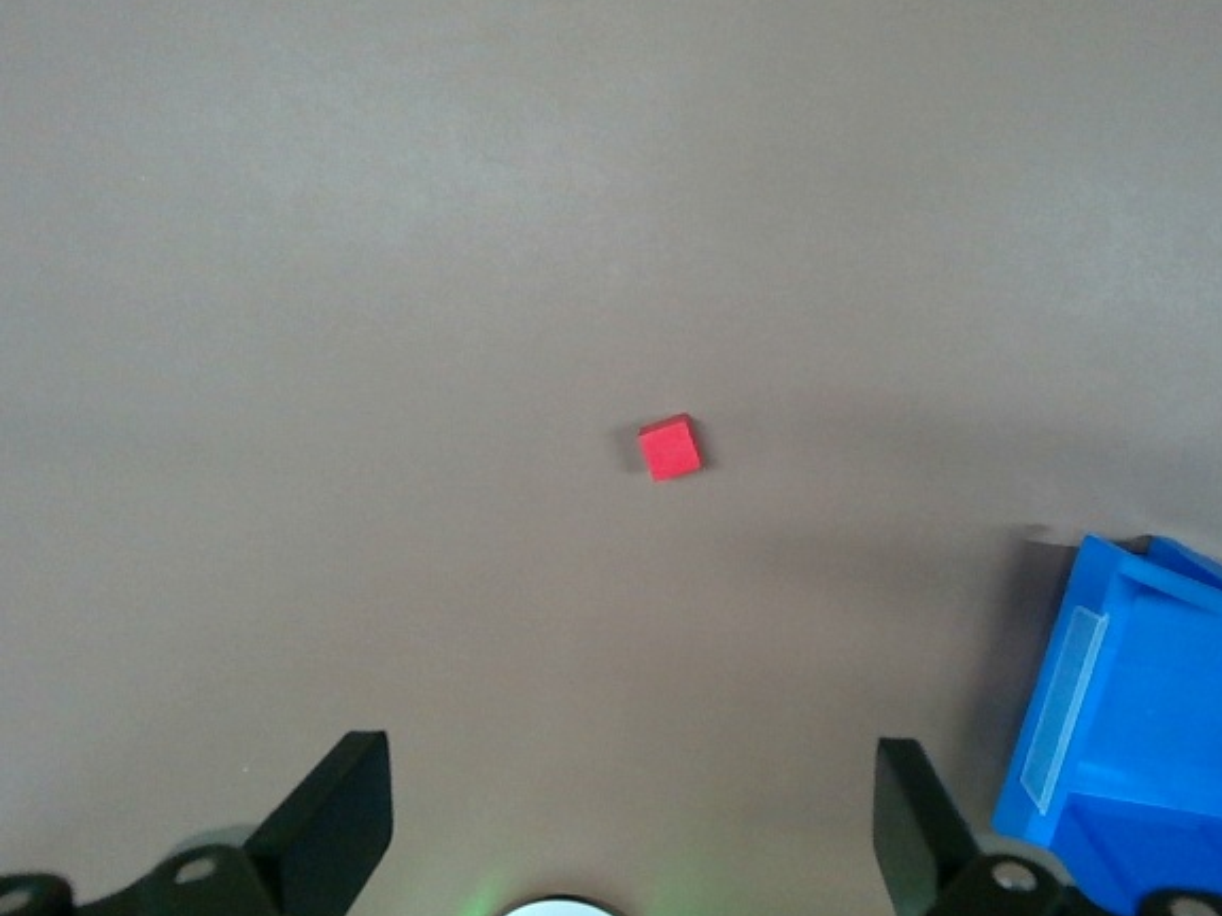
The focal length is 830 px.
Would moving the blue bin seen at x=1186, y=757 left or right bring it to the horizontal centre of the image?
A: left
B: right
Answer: A: left
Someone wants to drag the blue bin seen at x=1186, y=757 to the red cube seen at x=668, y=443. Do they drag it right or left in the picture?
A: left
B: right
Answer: A: left
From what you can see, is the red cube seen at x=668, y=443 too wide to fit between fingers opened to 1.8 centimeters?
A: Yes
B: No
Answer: A: Yes
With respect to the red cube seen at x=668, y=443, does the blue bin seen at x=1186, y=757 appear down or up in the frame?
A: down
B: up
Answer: A: down
